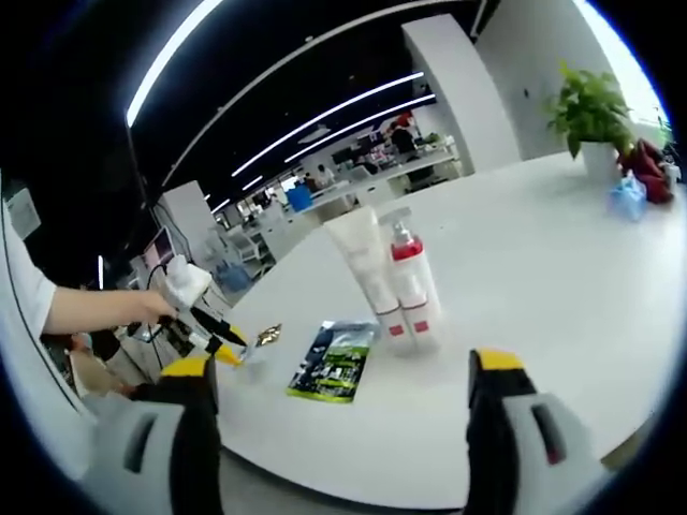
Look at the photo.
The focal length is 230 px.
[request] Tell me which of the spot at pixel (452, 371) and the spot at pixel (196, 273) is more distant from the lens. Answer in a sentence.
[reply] Of the spot at pixel (452, 371) and the spot at pixel (196, 273), the one with the larger depth is the spot at pixel (196, 273).
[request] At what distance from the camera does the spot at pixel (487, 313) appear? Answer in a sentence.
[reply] The estimated depth of the spot at pixel (487, 313) from the camera is 24.9cm.
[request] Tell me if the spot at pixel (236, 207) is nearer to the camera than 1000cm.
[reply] Yes.
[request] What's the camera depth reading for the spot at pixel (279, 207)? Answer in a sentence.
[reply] The distance from the camera to the spot at pixel (279, 207) comes out to 319.5cm.
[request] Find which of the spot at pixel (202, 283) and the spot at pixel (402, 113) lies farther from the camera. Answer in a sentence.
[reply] When the spot at pixel (202, 283) and the spot at pixel (402, 113) are compared by camera distance, the farther is the spot at pixel (402, 113).
